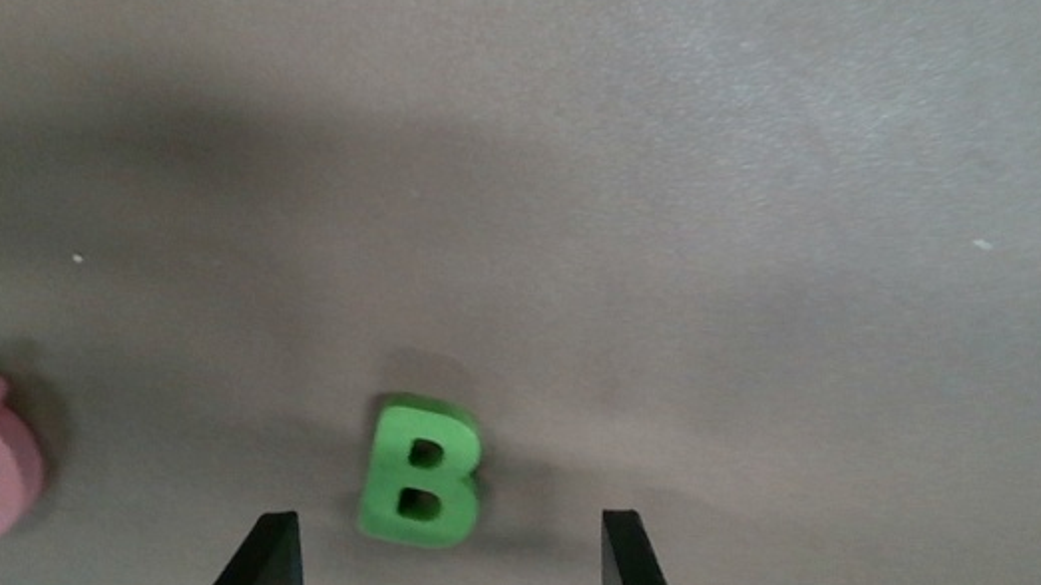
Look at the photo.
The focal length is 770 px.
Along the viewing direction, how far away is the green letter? It's 172 millimeters away.
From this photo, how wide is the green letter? Maybe 23 millimeters.
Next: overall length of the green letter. It's about 32 millimeters long.
